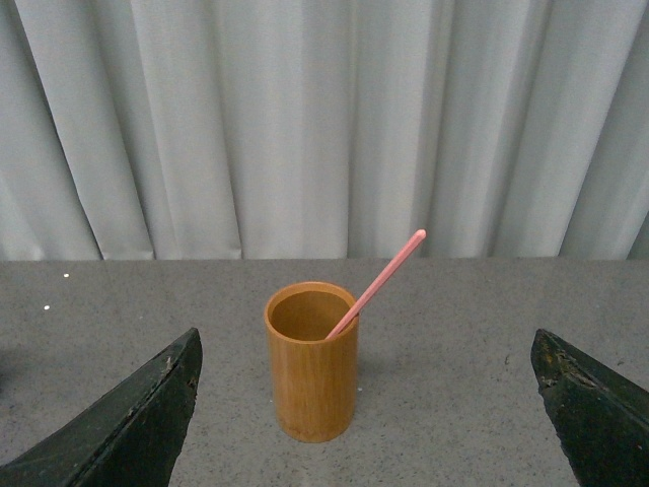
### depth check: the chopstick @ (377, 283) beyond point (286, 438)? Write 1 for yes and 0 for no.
0

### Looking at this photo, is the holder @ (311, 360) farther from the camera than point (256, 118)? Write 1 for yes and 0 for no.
0

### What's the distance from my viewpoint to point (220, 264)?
64.1 cm

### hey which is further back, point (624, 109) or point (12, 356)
point (624, 109)

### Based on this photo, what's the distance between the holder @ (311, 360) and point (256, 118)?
37.2 cm

